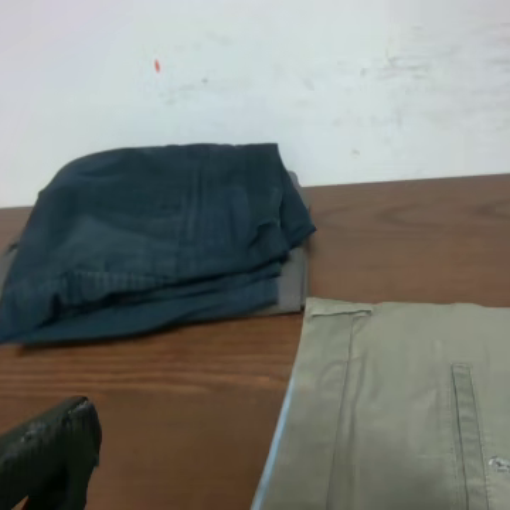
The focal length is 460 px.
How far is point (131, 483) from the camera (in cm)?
26.9
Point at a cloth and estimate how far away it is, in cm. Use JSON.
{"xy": [167, 225], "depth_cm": 42.9}
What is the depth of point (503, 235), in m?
0.471
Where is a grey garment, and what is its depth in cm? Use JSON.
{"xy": [293, 271], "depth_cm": 41.2}
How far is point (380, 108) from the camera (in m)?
0.549
